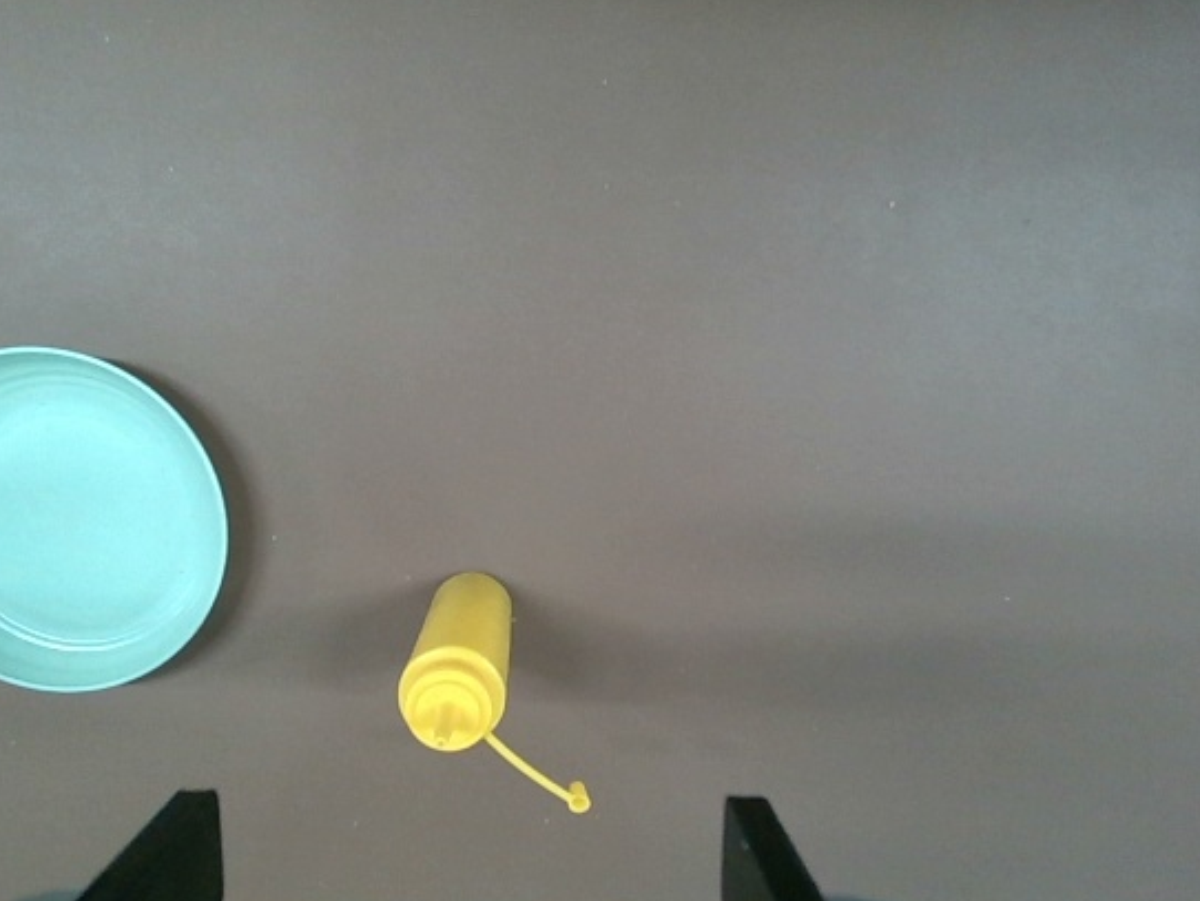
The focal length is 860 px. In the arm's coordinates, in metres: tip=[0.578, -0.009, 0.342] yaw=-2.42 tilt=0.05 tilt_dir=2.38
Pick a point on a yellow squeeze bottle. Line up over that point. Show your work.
Yellow squeeze bottle: at (454, 676)
Spot straight below the gripper: (509, 509)
Gap right in the image ≈ -0.022 m
Gap up in the image ≈ -0.045 m
Image right, in the arm's axes = (cos(yaw), sin(yaw)) = (cos(-2.42), sin(-2.42)) = (-0.751, -0.661)
Image up, in the arm's axes = (-sin(yaw), cos(yaw)) = (0.661, -0.751)
Move = gap right × image right + gap up × image up = -0.022 × (-0.751, -0.661) + (-0.045) × (0.661, -0.751) = (-0.013, 0.048) m
New position = tip + move = (0.578, -0.009) + (-0.013, 0.048) = (0.565, 0.039) m
Length of the move = √((-0.013)² + 0.048²) = 0.050 m
Lined up before the move (within 0.02 m)? 0.050 ≥ 0.02, so no
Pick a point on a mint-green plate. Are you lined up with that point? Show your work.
Mint-green plate: at (52, 512)
Spot straight below the gripper: (509, 509)
Gap right in the image ≈ -0.266 m
Gap up in the image ≈ 0.005 m
Image right, in the arm's axes = (cos(yaw), sin(yaw)) = (cos(-2.42), sin(-2.42)) = (-0.751, -0.661)
Image up, in the arm's axes = (-sin(yaw), cos(yaw)) = (0.661, -0.751)
Move = gap right × image right + gap up × image up = -0.266 × (-0.751, -0.661) + 0.005 × (0.661, -0.751) = (0.203, 0.172) m
New position = tip + move = (0.578, -0.009) + (0.203, 0.172) = (0.781, 0.163) m
Length of the move = √(0.203² + 0.172²) = 0.266 m
Lined up (within 0.02 m)? 0.266 ≥ 0.02, so no
